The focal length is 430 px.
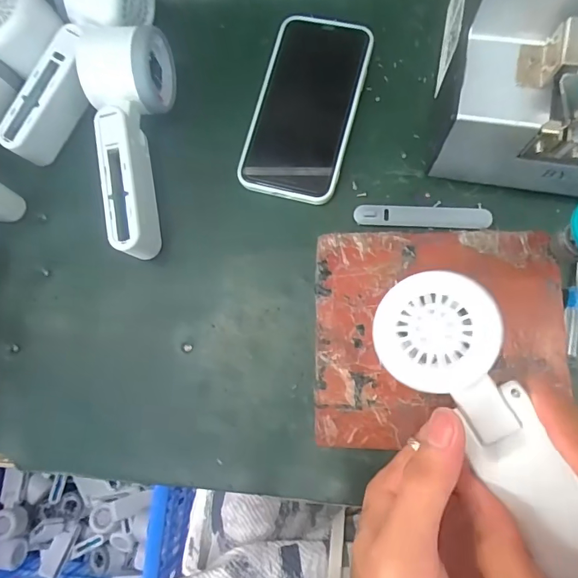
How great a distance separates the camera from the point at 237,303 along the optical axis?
0.31 m

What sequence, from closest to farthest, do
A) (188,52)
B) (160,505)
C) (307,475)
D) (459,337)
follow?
1. (459,337)
2. (307,475)
3. (188,52)
4. (160,505)

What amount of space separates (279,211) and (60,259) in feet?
0.57

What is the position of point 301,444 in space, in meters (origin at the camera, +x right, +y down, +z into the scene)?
(0.009, 0.105, 0.292)

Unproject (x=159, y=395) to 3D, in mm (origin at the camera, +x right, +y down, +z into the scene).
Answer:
(-91, 74, 304)

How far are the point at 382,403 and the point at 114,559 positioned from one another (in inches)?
36.80

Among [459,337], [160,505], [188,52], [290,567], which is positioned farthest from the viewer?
[160,505]

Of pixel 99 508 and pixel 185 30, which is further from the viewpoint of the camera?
pixel 99 508

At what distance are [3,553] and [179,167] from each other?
0.93m

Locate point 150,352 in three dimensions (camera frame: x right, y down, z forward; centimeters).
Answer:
(-9.8, 4.5, 30.8)

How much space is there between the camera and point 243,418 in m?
0.30

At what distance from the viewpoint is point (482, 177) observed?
0.989 feet

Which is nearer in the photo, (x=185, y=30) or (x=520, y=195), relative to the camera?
(x=520, y=195)

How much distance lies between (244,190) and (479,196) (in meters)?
0.17

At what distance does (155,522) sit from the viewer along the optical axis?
1.979 ft

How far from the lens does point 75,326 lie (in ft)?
1.02

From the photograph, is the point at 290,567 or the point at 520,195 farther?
the point at 290,567

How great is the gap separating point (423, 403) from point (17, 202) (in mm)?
324

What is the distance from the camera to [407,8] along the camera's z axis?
0.34 metres

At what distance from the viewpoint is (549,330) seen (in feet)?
0.83

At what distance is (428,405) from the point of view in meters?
0.25

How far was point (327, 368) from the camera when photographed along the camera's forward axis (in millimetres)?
261

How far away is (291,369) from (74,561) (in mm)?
915
